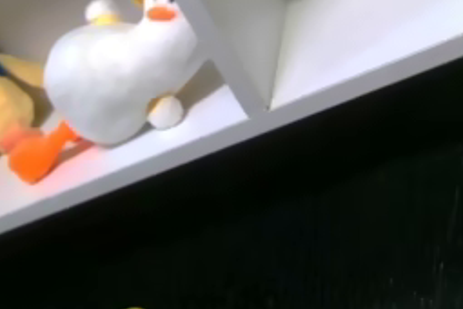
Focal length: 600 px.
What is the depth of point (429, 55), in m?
0.298
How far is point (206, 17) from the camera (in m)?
0.302
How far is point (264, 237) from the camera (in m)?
0.382
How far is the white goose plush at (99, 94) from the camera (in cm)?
37.8
